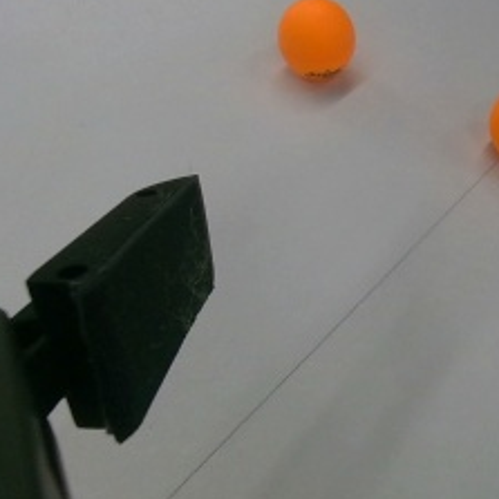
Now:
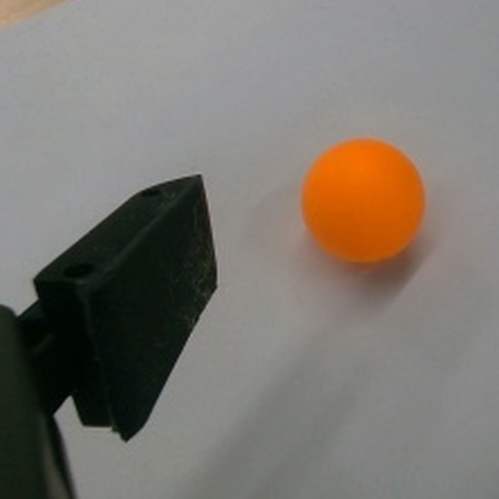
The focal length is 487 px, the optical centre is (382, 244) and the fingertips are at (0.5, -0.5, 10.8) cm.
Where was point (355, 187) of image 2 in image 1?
[308, 18]
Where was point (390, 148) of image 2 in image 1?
[330, 0]
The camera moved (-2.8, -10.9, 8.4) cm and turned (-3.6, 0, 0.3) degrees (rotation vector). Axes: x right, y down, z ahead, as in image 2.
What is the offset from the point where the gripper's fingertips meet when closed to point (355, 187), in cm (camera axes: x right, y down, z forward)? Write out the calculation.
In image 1: (308, 18)
Lens distortion: small
Without the rotation = (308, 18) rotated by (3.6, 0, -0.3) degrees = (304, -20)
Shift in y = -20 - 187 = -207 px
Pixels from centre = -20 - 244 = -264 px
Depth = (focal length * move down - pixels from centre * move ahead) / shift = (487 * (-10.9) - (-264) * 8.4) / (-207) = (-5308.3 - (-2217.6)) / (-207) = -3090.7 / (-207) = 14.9 cm
Right of the camera = (x - centre x) * depth / focal length = (355 - 382) * 14.9 / 487 = -0.8 cm
Down from the camera = (y - centre y) * depth / focal length = (187 - 244) * 14.9 / 487 = -1.7 cm
Offset = (right, down, depth) - fingertips = (-0.8, -1.7, 14.9) - (0.5, -0.5, 10.8) = (-1.3, -1.2, 4.1) cm
Would closing now pinch that exact spot? no
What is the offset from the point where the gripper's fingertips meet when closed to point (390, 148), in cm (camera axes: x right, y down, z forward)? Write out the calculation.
In image 1: (330, 0)
Lens distortion: small
Without the rotation = (330, 0) rotated by (3.6, 0, -0.3) degrees = (327, -39)
Shift in y = -39 - 148 = -187 px
Pixels from centre = -39 - 244 = -283 px
Depth = (focal length * move down - pixels from centre * move ahead) / shift = (487 * (-10.9) - (-283) * 8.4) / (-187) = (-5308.3 - (-2377.2)) / (-187) = -2931.1 / (-187) = 15.7 cm
Right of the camera = (x - centre x) * depth / focal length = (390 - 382) * 15.7 / 487 = 0.3 cm
Down from the camera = (y - centre y) * depth / focal length = (148 - 244) * 15.7 / 487 = -3.1 cm
Offset = (right, down, depth) - fingertips = (0.3, -3.1, 15.7) - (0.5, -0.5, 10.8) = (-0.2, -2.6, 4.9) cm
Would closing now pinch that exact spot? no
